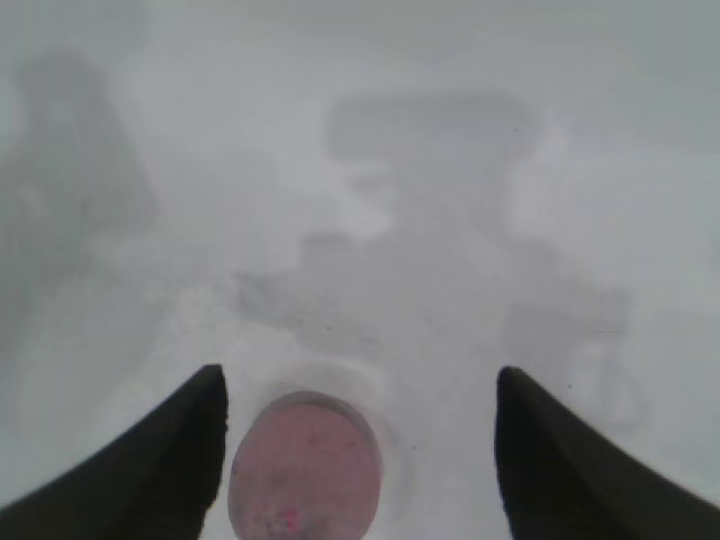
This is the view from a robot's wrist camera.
How far does the camera sit from the surface at (494,116), in cm? -> In camera coordinates, the surface at (494,116) has a depth of 23.2 cm.
If I'm looking through this camera, how far away is the surface at (437,127), in cm? -> The distance from the camera to the surface at (437,127) is 23.5 cm.
the depth at the surface at (90,263), in cm? -> In camera coordinates, the surface at (90,263) has a depth of 25.5 cm.
